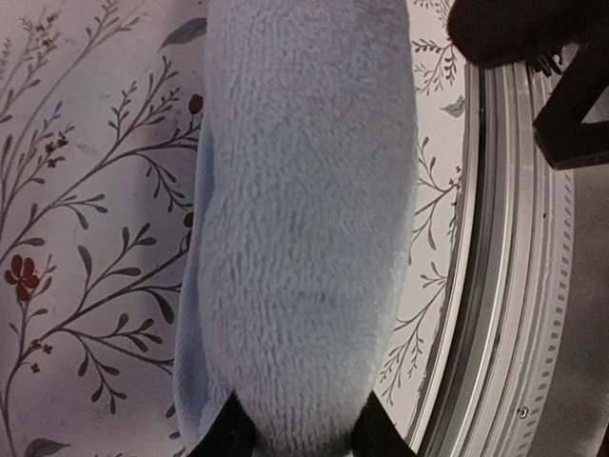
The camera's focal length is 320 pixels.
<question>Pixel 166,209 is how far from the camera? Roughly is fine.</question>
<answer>11 centimeters</answer>
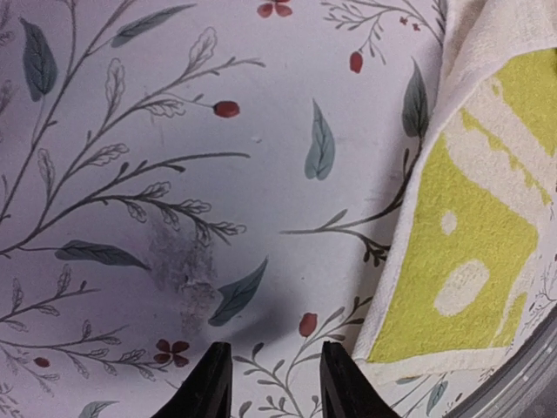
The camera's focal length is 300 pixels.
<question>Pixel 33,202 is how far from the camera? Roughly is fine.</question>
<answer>8 centimeters</answer>
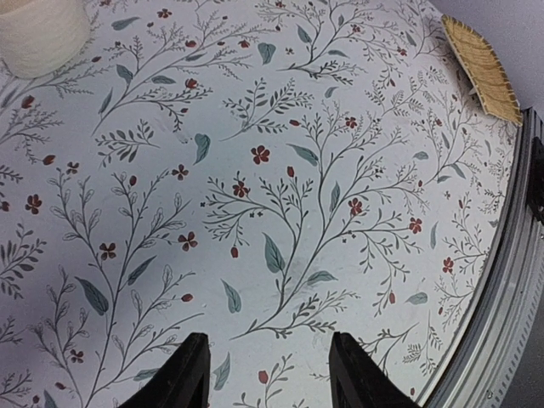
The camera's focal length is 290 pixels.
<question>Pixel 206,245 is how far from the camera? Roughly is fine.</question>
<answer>21 centimeters</answer>
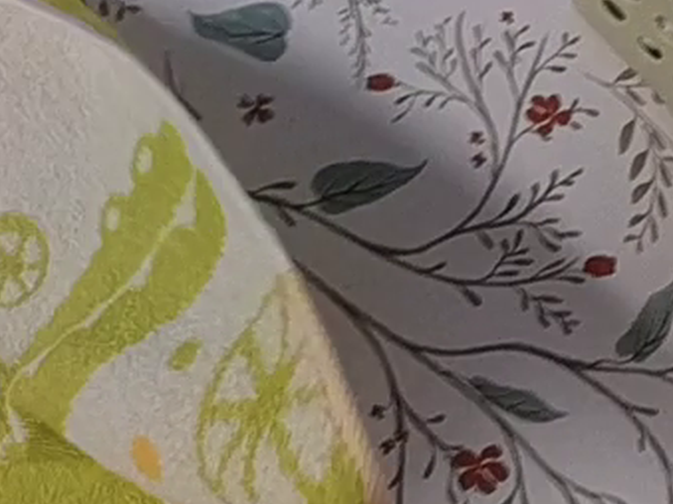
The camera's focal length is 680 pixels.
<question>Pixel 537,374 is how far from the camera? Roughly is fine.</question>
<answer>19 centimeters</answer>
